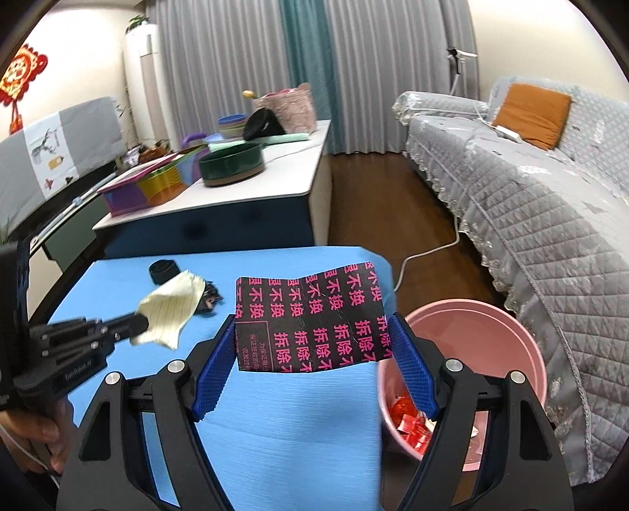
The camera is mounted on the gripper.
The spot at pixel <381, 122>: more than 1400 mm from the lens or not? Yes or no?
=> Yes.
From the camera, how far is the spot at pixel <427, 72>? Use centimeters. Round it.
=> 146
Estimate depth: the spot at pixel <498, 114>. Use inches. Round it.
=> 36
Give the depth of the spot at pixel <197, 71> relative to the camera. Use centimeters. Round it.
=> 155
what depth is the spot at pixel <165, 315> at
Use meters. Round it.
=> 0.19
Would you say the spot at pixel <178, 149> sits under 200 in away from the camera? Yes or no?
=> Yes.
